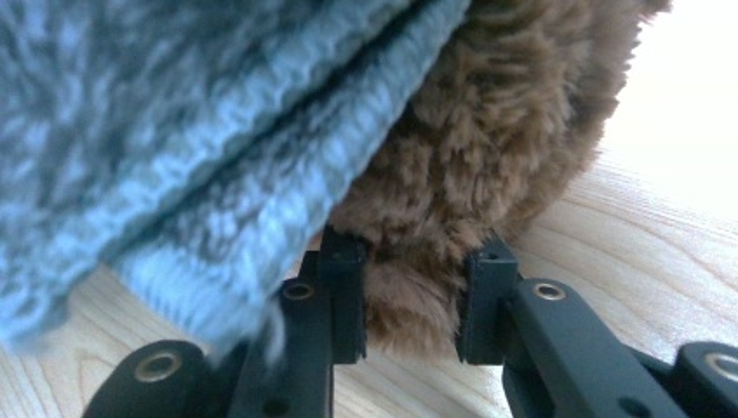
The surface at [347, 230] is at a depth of 8.3 cm.
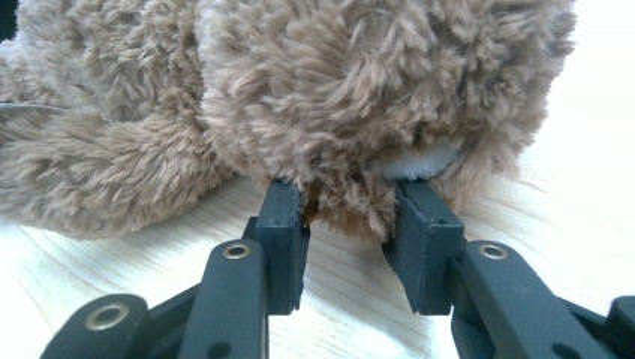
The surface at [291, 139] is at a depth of 8.2 cm.
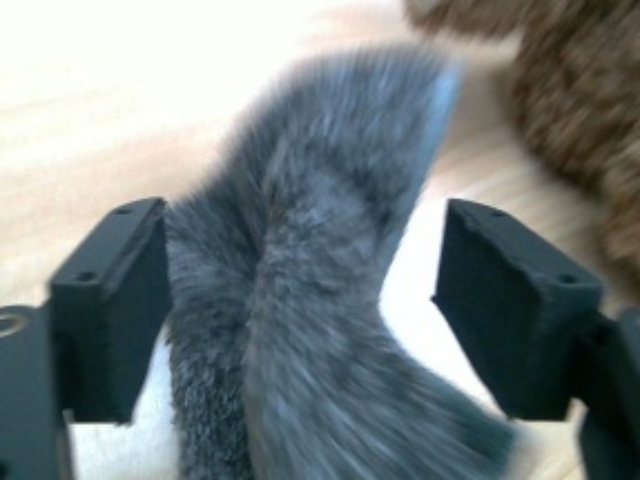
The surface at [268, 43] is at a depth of 26.5 cm.
